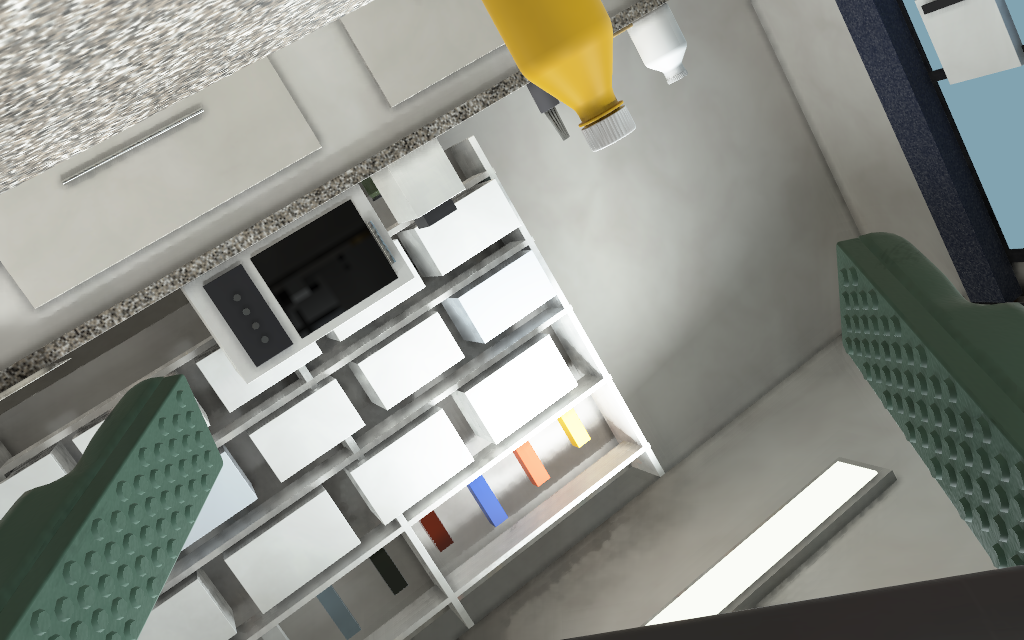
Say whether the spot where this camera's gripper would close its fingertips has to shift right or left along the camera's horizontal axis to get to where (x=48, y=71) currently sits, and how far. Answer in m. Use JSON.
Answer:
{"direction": "left", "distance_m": 0.266}

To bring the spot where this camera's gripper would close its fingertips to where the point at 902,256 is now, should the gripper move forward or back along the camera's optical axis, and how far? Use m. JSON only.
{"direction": "back", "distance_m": 0.021}

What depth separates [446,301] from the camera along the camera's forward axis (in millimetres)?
3753

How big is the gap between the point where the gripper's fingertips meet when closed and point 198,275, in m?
2.621

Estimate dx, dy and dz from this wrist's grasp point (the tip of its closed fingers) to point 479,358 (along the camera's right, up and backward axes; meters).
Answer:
(-0.139, -0.158, -3.642)

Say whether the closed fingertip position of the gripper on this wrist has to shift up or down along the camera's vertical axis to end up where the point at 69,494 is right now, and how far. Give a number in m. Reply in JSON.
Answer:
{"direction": "down", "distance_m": 0.018}

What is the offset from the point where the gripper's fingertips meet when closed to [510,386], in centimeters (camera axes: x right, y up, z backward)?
(-0.6, -26.8, -351.6)

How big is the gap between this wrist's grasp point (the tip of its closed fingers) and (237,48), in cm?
66.4

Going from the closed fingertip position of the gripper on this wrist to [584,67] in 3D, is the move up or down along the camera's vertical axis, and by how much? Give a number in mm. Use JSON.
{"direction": "up", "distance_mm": 159}

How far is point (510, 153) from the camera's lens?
4.223m

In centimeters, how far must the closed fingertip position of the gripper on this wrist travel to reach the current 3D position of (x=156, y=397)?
5.9

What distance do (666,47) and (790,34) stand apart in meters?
1.524

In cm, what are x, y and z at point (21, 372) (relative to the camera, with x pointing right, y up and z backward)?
(-135.1, -14.5, -244.5)

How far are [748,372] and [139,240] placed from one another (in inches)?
127.69

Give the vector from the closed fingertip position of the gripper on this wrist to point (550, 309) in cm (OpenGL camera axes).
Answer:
(17.0, 5.3, -375.8)

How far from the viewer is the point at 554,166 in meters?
4.308

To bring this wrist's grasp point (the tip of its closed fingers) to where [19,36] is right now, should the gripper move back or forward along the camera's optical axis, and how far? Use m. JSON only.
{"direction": "forward", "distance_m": 0.280}

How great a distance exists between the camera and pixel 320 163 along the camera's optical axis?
9.088 ft

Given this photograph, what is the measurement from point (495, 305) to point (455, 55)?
1.097m

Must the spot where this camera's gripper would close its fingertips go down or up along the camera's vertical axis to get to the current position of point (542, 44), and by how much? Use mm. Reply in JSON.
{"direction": "up", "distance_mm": 171}
